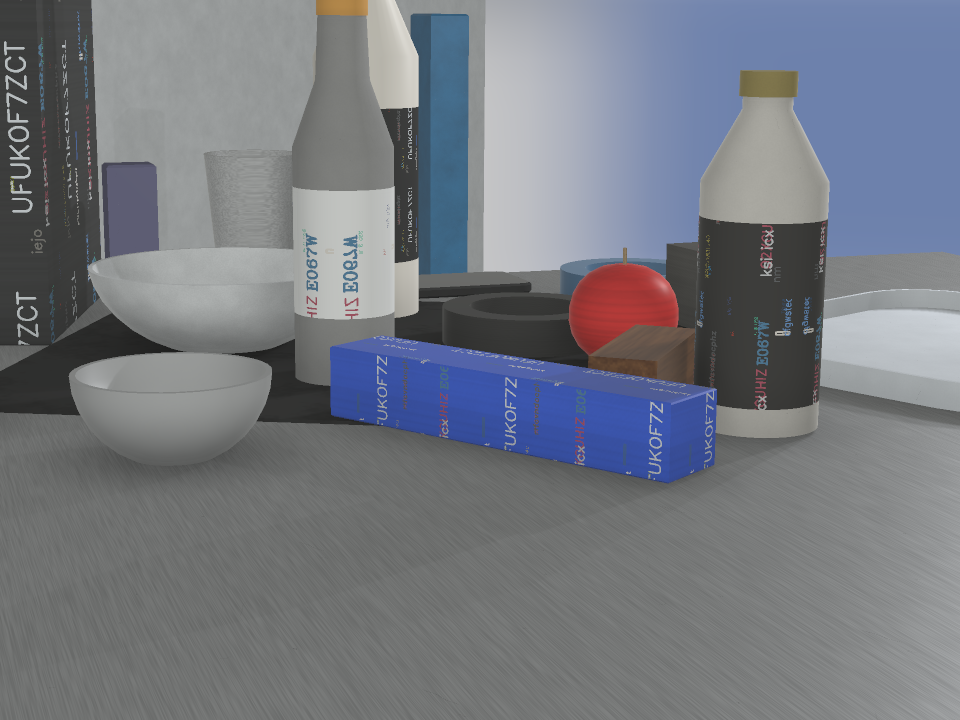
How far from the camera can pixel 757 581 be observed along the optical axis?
65.5 centimetres

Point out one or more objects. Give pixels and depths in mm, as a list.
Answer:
- bowl (171,415): 785 mm
- box (527,406): 827 mm

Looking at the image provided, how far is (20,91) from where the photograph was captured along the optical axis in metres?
1.08

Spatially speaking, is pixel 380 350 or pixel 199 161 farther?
pixel 199 161

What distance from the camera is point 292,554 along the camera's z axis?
0.68 m

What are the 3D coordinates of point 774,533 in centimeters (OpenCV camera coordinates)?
(12.6, 7.4, 71.6)

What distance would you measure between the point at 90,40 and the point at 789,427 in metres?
0.66

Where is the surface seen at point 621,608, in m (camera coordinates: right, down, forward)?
(0.053, 0.093, 0.623)

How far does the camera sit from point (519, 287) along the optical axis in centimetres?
133.2

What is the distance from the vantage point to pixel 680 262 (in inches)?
46.57

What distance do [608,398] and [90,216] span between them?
1.950 ft

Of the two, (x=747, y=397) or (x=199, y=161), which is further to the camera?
(x=199, y=161)

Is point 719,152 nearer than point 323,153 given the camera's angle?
Yes

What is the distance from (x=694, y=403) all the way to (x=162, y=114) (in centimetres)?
397.4

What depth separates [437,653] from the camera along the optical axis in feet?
1.90

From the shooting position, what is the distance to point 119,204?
2698 millimetres

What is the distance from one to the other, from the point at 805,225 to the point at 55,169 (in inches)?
20.91

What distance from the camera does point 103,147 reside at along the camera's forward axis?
4386mm
